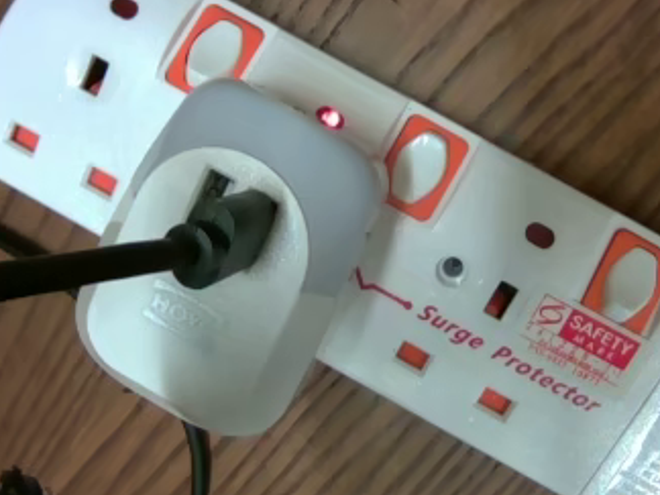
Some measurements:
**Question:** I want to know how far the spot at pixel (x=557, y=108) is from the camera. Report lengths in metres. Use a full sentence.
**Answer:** The distance from the camera to the spot at pixel (x=557, y=108) comes out to 0.164 m.

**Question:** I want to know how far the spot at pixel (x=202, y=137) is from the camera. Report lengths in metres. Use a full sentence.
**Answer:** The distance from the camera to the spot at pixel (x=202, y=137) comes out to 0.126 m.

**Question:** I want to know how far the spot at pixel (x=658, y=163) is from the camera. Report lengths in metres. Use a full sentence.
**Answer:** The distance from the camera to the spot at pixel (x=658, y=163) comes out to 0.161 m.

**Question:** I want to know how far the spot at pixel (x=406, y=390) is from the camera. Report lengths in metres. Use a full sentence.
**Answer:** The distance from the camera to the spot at pixel (x=406, y=390) comes out to 0.158 m.

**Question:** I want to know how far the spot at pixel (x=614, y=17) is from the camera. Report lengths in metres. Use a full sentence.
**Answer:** The distance from the camera to the spot at pixel (x=614, y=17) comes out to 0.158 m.

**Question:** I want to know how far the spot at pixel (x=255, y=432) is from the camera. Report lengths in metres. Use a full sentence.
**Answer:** The distance from the camera to the spot at pixel (x=255, y=432) comes out to 0.138 m.

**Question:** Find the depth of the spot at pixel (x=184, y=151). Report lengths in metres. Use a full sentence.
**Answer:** Along the camera's viewing axis, the spot at pixel (x=184, y=151) is 0.127 m out.

